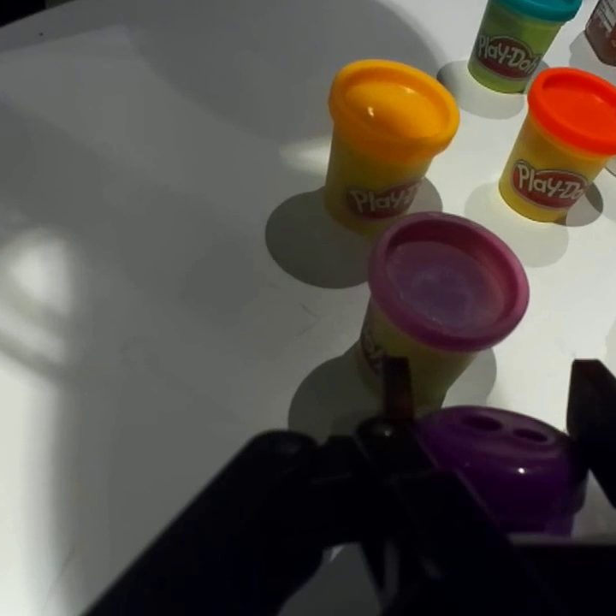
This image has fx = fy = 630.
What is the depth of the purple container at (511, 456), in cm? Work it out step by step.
Physical size ≈ 3.8 cm
Edge pixels: (458, 407), (572, 519)
Apparent size = sqrt((572 - 458)^2 + (519 - 407)^2) = 160 px
Depth = focal length * physical size / apparent size = 630 * 3.8 / 160 = 15.0 cm
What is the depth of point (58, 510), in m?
0.18
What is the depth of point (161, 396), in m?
0.21
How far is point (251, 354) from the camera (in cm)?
22.1
